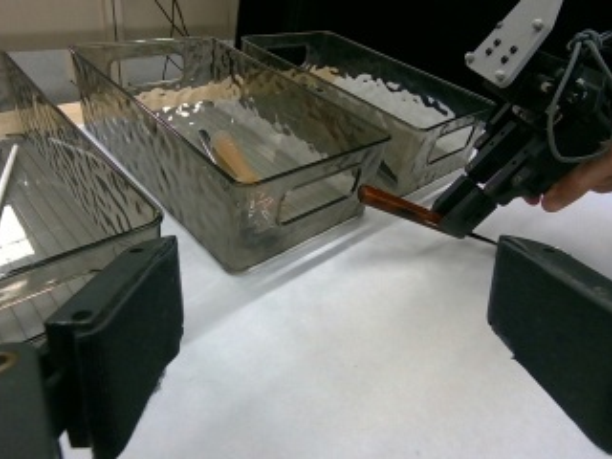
Distance of the bin walls near column 215, row 205 from the lens? Looks like 26.8cm.
Are the camera and the surface at column 291, row 178 less than 45cm apart? Write 1 for yes and 0 for no. 1
Is it the case that the surface at column 129, row 402 lies farther from the camera than the surface at column 546, row 96? Write 1 for yes and 0 for no. 0
Judging by depth only, is the surface at column 226, row 326 nearer to the viewer than the surface at column 343, row 52? Write 1 for yes and 0 for no. 1
